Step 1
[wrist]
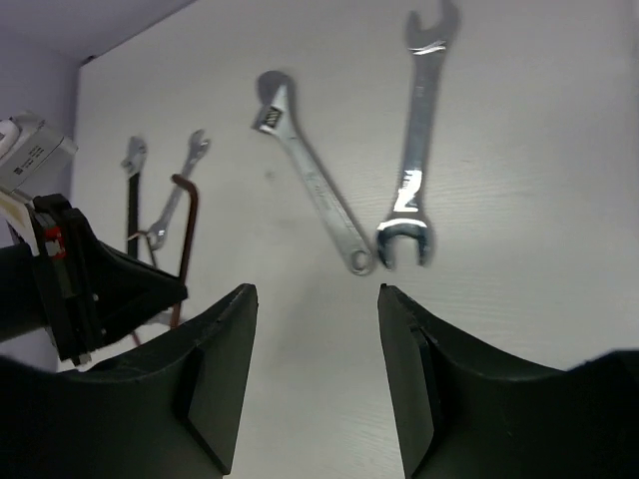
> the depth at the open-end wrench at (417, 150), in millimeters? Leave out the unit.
323
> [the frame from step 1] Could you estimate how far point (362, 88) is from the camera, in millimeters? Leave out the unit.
360
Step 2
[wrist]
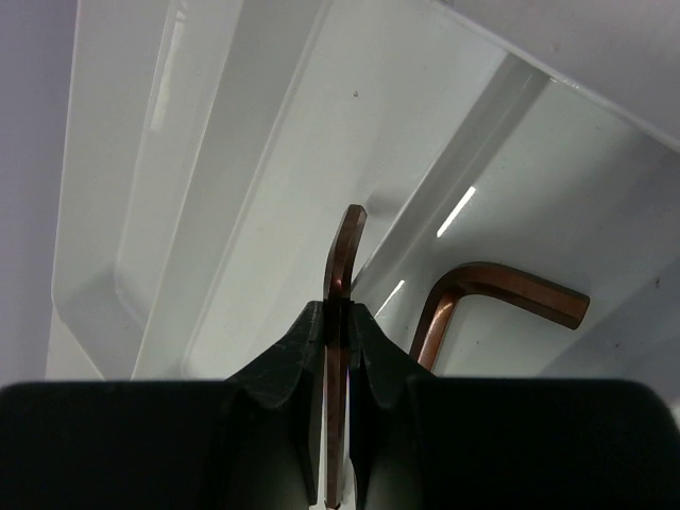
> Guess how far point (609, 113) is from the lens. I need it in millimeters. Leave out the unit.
113
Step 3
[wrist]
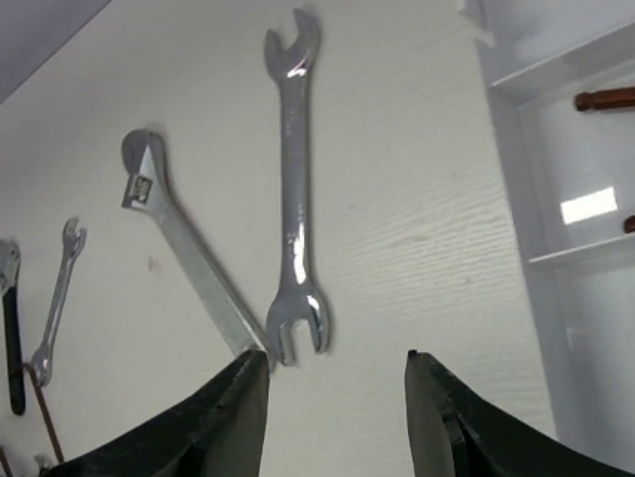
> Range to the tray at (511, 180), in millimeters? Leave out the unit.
252
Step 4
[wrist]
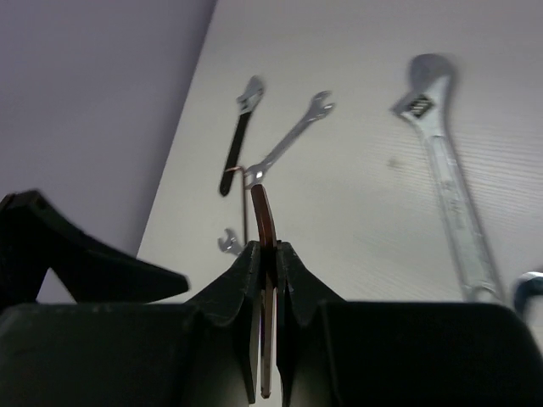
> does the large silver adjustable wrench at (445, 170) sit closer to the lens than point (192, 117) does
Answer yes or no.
yes
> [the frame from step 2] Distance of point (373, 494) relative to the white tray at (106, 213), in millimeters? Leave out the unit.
254
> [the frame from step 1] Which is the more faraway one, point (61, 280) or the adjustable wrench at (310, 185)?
adjustable wrench at (310, 185)
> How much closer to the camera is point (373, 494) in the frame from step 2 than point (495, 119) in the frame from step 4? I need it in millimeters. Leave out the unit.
205
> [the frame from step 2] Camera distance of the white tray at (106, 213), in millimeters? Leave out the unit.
266
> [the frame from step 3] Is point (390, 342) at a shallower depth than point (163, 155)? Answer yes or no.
yes
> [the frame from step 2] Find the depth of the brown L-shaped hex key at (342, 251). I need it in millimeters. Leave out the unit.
139
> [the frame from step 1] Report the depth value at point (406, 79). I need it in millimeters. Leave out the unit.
335
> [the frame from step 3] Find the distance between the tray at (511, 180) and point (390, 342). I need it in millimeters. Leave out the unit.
113
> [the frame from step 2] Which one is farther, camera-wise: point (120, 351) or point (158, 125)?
point (120, 351)
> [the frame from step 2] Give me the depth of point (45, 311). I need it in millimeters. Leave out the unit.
410
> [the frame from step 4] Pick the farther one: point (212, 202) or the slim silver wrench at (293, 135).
point (212, 202)
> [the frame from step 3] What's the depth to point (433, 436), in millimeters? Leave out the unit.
105
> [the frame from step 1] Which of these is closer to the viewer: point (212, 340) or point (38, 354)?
point (212, 340)
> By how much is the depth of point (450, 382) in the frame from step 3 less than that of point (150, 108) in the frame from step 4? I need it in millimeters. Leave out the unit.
554
